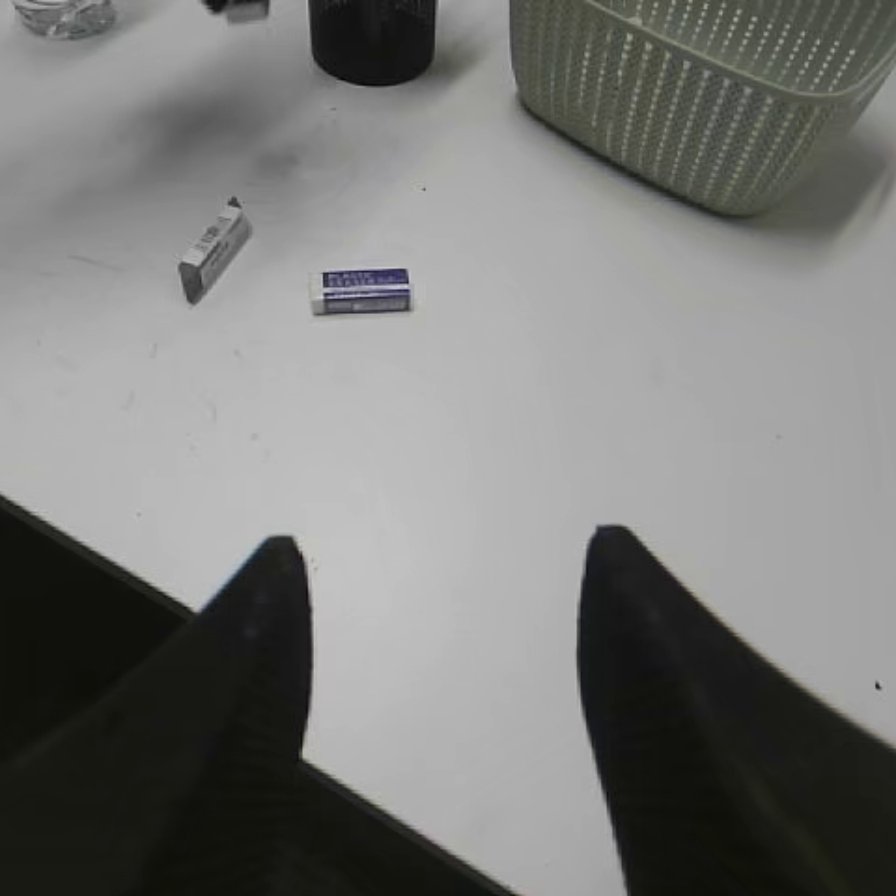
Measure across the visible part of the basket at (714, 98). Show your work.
Real span: about 18.0 cm
Opposite edges: (529, 107), (865, 107)
Apparent span = 865 - 529 = 336 px
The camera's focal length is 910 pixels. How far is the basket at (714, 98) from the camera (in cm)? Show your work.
Distance = focal length * real span / apparent span = 910 * 18.0 / 336 = 48.8 cm
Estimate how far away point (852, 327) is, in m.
0.460
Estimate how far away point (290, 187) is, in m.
0.493
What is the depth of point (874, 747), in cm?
7.3
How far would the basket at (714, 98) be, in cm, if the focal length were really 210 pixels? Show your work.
Distance = focal length * real span / apparent span = 210 * 18.0 / 336 = 11.2 cm
